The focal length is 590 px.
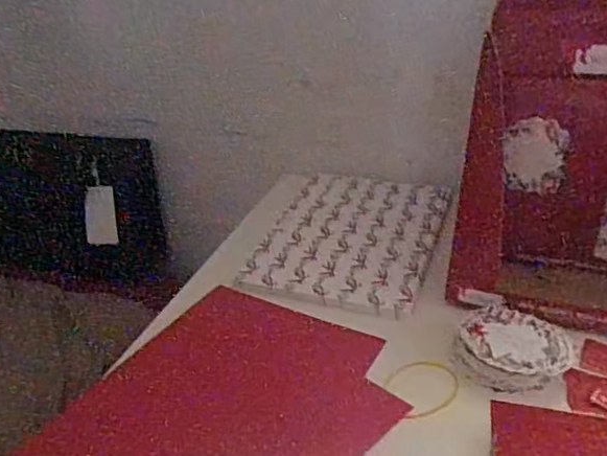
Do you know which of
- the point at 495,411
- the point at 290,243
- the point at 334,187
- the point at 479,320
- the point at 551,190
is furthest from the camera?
the point at 334,187

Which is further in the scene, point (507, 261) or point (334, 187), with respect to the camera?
point (334, 187)

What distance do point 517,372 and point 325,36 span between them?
1.593 ft

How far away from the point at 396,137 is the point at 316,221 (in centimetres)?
20.2

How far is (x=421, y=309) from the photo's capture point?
1.766 ft

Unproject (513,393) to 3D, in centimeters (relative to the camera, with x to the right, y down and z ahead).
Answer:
(15.6, 12.3, 44.6)

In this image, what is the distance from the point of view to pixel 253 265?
596mm

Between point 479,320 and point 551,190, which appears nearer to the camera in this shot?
point 479,320

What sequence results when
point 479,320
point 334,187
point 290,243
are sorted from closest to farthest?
point 479,320 < point 290,243 < point 334,187

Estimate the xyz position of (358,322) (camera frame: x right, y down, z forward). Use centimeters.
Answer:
(4.9, 8.4, 52.3)

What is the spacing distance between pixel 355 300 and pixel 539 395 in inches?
6.75

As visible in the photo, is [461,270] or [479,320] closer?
[479,320]

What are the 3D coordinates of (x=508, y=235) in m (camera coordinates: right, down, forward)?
(0.190, 0.007, 0.554)

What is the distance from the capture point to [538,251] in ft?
1.823

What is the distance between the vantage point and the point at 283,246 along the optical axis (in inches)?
24.55

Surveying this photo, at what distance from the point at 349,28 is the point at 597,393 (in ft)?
1.649

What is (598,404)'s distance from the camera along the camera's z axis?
17.20 inches

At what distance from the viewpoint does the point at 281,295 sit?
0.553 metres

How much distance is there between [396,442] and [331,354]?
11.2 centimetres

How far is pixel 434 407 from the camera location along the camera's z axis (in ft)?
1.428

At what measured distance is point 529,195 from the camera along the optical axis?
21.53 inches

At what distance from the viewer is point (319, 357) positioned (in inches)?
19.73

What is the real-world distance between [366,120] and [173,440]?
508 millimetres
